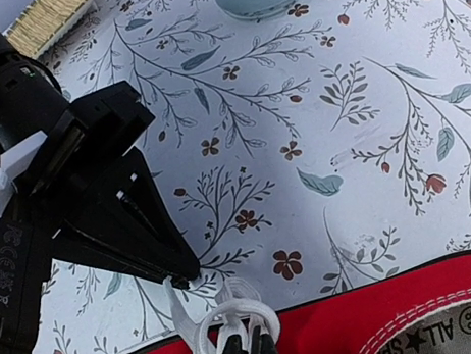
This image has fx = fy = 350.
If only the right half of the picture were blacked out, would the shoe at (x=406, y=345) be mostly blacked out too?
yes

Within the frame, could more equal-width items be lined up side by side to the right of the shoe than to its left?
no

